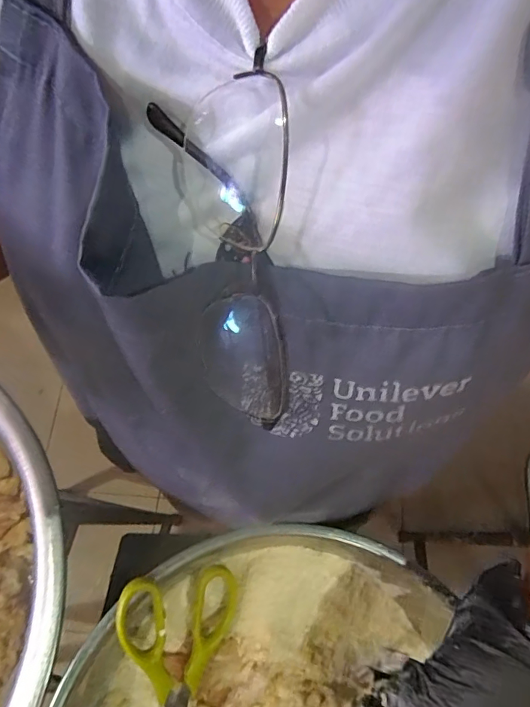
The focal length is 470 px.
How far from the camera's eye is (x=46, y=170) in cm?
18.6

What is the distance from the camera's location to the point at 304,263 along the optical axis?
0.179 metres

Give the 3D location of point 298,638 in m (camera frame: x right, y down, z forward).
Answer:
(0.025, 0.211, 0.351)

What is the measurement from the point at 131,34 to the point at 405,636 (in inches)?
16.42

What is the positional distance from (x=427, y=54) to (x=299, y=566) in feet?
1.065

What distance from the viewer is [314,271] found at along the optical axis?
0.180 meters

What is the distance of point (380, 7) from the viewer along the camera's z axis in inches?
5.27

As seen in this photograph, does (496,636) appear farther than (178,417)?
Yes

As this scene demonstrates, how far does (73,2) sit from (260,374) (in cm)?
14.5

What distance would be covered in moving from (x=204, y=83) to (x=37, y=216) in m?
0.090

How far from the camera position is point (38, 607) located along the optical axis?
1.029 ft

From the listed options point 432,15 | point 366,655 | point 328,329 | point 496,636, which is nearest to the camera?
point 432,15

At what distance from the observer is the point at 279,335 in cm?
19.3

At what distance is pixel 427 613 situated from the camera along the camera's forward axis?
1.317ft

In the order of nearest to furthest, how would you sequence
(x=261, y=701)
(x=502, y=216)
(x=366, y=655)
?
(x=502, y=216), (x=261, y=701), (x=366, y=655)

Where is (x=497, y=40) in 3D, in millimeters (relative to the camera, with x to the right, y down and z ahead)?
(64, -86, 130)

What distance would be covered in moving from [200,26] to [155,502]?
44.54 inches

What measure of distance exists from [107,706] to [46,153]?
1.187 ft

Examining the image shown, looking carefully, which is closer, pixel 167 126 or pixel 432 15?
pixel 432 15

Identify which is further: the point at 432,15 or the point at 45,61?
the point at 45,61

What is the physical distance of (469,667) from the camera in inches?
9.78

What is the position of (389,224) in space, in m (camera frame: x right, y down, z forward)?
(0.041, -0.043, 0.156)

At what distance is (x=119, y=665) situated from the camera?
13.56 inches
